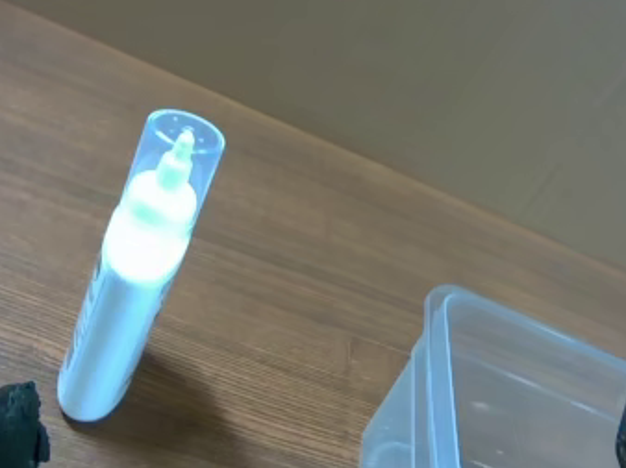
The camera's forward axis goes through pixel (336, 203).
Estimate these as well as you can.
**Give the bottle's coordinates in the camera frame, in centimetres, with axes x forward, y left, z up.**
22.1, 5.8, 1.9

